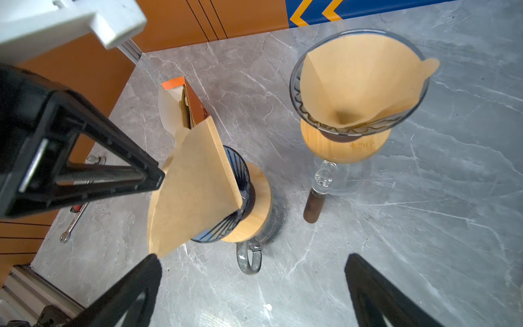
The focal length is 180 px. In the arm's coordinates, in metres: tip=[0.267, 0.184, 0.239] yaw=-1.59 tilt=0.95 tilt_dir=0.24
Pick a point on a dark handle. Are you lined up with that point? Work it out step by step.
Dark handle: at (316, 198)
Where the gripper would land, going straight down: (302, 253)
Error right in the image: about 0.035 m
Error up in the image: about 0.061 m
Image right, in the arm's axes = (cos(yaw), sin(yaw)) = (cos(-1.59), sin(-1.59)) = (-0.019, -1.000)
Image up, in the arm's axes = (-sin(yaw), cos(yaw)) = (1.000, -0.019)
Move = error right * image right + error up * image up = 0.035 * (-0.019, -1.000) + 0.061 * (1.000, -0.019) = (0.060, -0.036) m
Target = tip + move = (0.267, 0.184) + (0.060, -0.036) = (0.327, 0.148) m
Distance to move = sqrt(0.060^2 + (-0.036)^2) = 0.070 m
Lined up (within 0.02 m)? 0.070 >= 0.02, so no
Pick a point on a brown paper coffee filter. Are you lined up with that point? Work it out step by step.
Brown paper coffee filter: at (364, 74)
Where the gripper would land, going straight down: (302, 253)
Error right in the image: about 0.099 m
Error up in the image: about 0.160 m
Image right, in the arm's axes = (cos(yaw), sin(yaw)) = (cos(-1.59), sin(-1.59)) = (-0.019, -1.000)
Image up, in the arm's axes = (-sin(yaw), cos(yaw)) = (1.000, -0.019)
Move = error right * image right + error up * image up = 0.099 * (-0.019, -1.000) + 0.160 * (1.000, -0.019) = (0.158, -0.102) m
Target = tip + move = (0.267, 0.184) + (0.158, -0.102) = (0.425, 0.082) m
Distance to move = sqrt(0.158^2 + (-0.102)^2) = 0.188 m
Lined up (within 0.02 m)? 0.188 >= 0.02, so no
